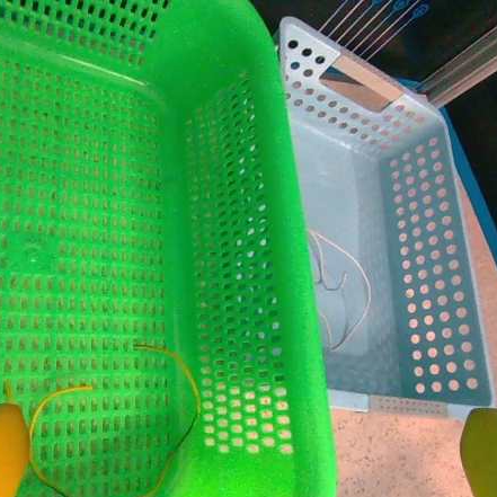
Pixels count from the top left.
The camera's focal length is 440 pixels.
How far ahead, along the approach direction, is the light blue basket at (402, 338) from the gripper fingers (centimetres)?
roughly 27.3 cm
Horizontal alignment with the green basket at (87, 192) requires moving which way, left or right?
left
Relative to the gripper, how far over to the left or right is the light blue basket at (402, 338) (centimetres)?
right by 15.0 cm
Along the gripper's forward direction, how far do the fingertips have left to the green basket at (87, 192) (centimetres)?
roughly 21.6 cm
